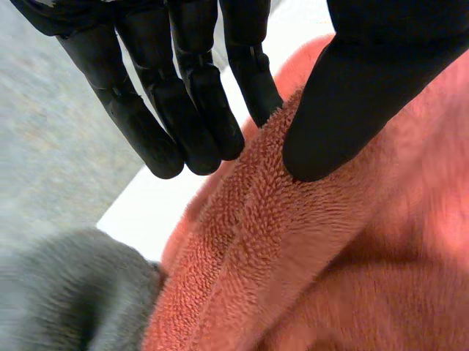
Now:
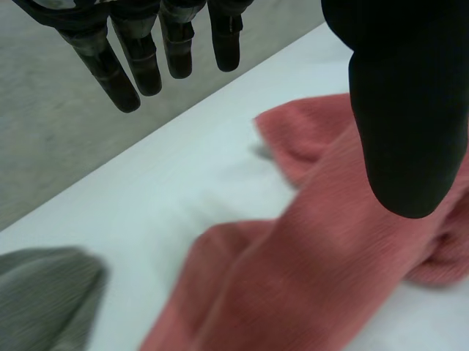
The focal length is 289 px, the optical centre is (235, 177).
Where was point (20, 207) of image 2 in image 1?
[102, 200]
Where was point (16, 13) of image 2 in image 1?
out of view
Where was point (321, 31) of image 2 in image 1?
out of view
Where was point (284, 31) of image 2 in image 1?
out of view
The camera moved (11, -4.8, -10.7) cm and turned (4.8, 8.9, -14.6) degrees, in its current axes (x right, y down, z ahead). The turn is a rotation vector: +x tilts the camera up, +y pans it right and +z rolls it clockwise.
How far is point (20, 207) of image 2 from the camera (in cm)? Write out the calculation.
Match in image 1: (102, 200)
Lens distortion: small
Corrected for the turn = (102, 200) rotated by (-4.8, -8.9, 14.6) degrees = (37, 184)
Parallax in y = 184 − 207 = -23 px
Pixels from centre = 184 − 177 = 7 px
Depth = (focal length × move down − pixels from centre × move ahead) ÷ parallax = (289 × (-4.8) − 7 × (-10.7)) ÷ (-23) = (-1387.2 − (-74.9)) ÷ (-23) = -1312.3 ÷ (-23) = 57.1 cm
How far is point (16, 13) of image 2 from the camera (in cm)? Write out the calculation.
Match in image 1: out of view, so can't triangulate
Depth by eye ≈ 47.5 cm
